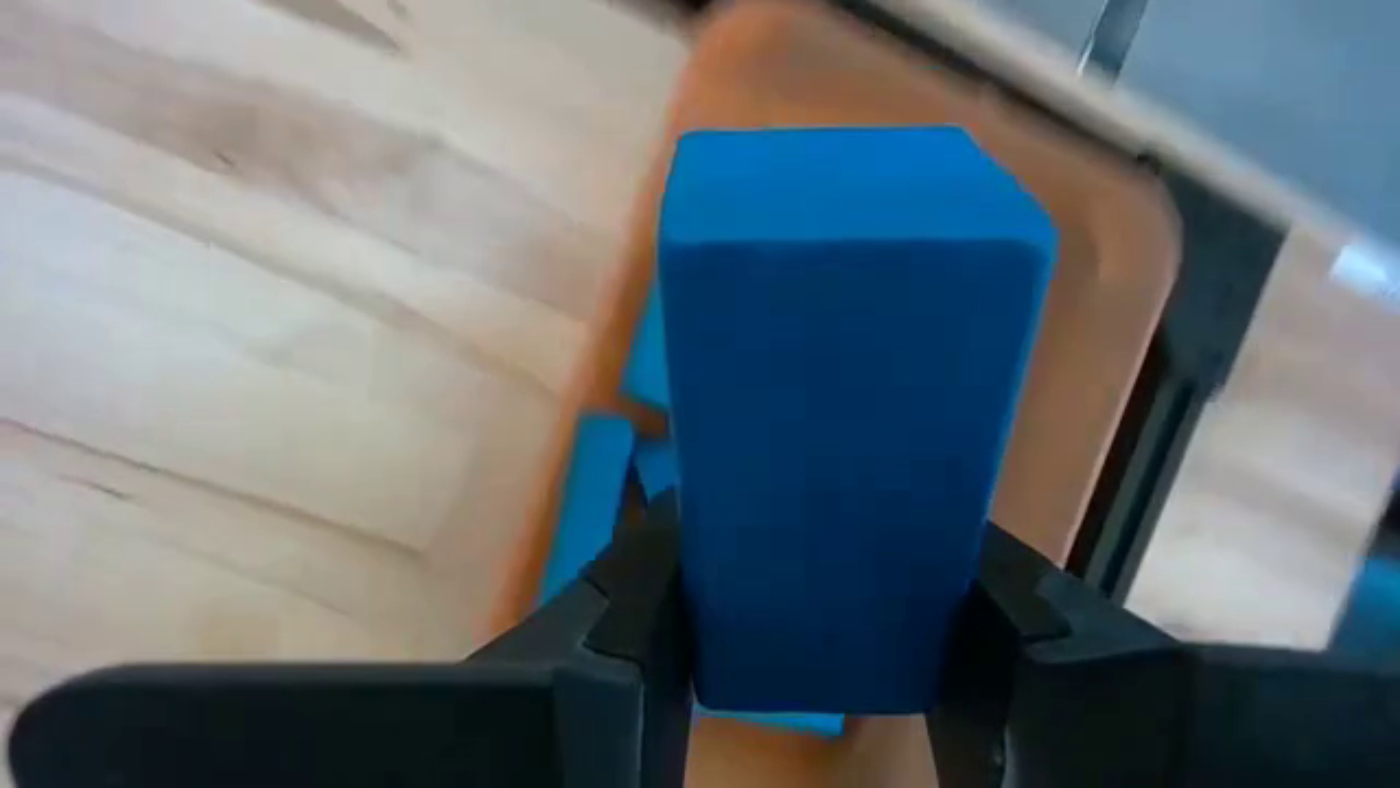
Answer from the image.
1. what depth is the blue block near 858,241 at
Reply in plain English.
The depth is 5.3 cm.
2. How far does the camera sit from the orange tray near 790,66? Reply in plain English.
The depth is 15.8 cm.
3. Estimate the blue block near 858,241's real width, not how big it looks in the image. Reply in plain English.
Approximately 2.9 cm.
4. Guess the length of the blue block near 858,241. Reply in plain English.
Approximately 6.5 cm.
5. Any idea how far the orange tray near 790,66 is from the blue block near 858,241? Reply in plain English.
About 12.2 cm, straight-line.
